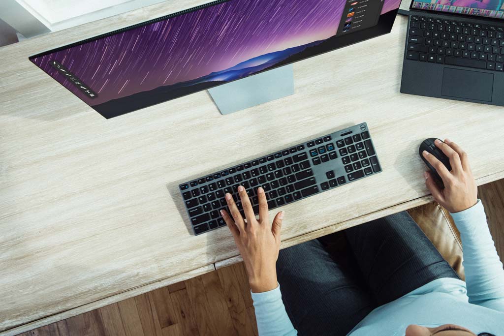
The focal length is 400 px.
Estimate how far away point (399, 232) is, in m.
1.057
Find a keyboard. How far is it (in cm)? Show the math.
Pixel: (283, 175)
Edges: (186, 207), (374, 146)
Size in pixels = sqrt((374 - 186)**2 + (207 - 146)**2) = 198 px
Physical size ~ 43.0 cm
Distance = focal length * physical size / size in pixels = 400 * 43.0 / 198 = 86.9 cm
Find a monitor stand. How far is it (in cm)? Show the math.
Pixel: (253, 90)
Edges: (214, 101), (293, 78)
Size in pixels = sqrt((293 - 214)**2 + (101 - 78)**2) = 82 px
Physical size ~ 17.8 cm
Distance = focal length * physical size / size in pixels = 400 * 17.8 / 82 = 86.8 cm
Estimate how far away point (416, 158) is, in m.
0.877
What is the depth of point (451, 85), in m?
0.890
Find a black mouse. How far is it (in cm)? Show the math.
Pixel: (437, 154)
Edges: (426, 139), (444, 187)
Size in pixels = sqrt((444 - 426)**2 + (187 - 139)**2) = 51 px
Physical size ~ 11.0 cm
Distance = focal length * physical size / size in pixels = 400 * 11.0 / 51 = 86.3 cm
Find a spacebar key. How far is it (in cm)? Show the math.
Pixel: (465, 62)
Edges: (444, 60), (486, 65)
Size in pixels = sqrt((486 - 444)**2 + (65 - 60)**2) = 42 px
Physical size ~ 9.4 cm
Distance = focal length * physical size / size in pixels = 400 * 9.4 / 42 = 89.5 cm
